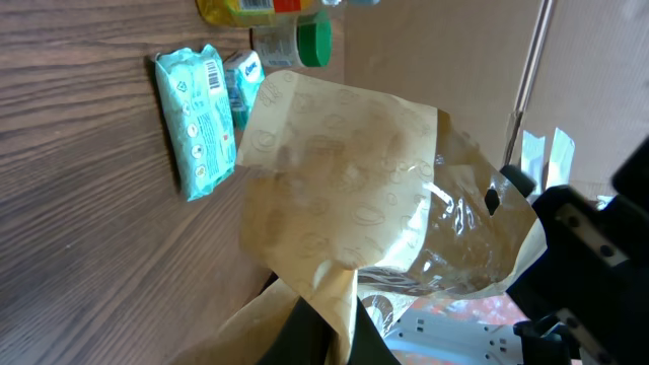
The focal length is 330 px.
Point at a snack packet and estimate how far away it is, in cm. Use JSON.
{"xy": [193, 87], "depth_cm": 27.8}
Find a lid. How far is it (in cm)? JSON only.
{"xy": [314, 31], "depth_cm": 37.1}
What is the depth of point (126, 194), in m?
0.248
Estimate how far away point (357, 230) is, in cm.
7.4
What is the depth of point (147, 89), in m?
0.256
